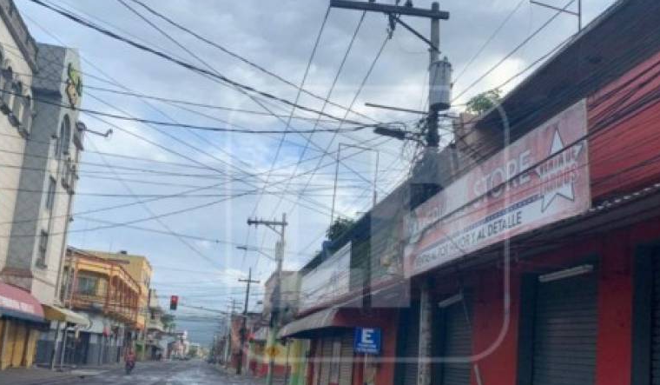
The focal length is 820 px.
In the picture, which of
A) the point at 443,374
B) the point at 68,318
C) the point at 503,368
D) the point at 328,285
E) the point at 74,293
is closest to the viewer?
the point at 503,368

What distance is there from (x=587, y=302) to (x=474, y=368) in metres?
4.06

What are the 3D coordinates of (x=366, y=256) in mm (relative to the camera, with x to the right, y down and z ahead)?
(1156, 2055, 26231)

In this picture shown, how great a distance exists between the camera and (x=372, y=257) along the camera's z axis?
25.2 m

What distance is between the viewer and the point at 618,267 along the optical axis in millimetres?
10969

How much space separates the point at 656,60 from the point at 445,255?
5107mm

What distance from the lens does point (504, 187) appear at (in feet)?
37.7

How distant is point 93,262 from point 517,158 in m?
64.0

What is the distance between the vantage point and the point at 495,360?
1513 cm

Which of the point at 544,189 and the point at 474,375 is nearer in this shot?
the point at 544,189

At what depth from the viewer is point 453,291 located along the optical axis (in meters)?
18.4

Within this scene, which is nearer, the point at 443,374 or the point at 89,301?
the point at 443,374

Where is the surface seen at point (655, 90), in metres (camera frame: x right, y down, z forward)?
(3.33, -1.04, 8.30)

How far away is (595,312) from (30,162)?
30.9 metres

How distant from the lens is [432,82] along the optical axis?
14.7 m

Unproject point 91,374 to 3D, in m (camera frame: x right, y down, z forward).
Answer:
(-14.64, 11.17, 51.14)

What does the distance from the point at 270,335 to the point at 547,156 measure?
46.3m

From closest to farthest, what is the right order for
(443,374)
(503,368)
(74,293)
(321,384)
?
(503,368), (443,374), (321,384), (74,293)

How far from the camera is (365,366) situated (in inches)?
1060

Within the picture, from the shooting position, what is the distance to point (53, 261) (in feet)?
146

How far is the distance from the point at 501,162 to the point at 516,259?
1.84m

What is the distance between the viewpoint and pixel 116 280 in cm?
7618

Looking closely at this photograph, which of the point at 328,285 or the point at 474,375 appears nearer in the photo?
the point at 474,375
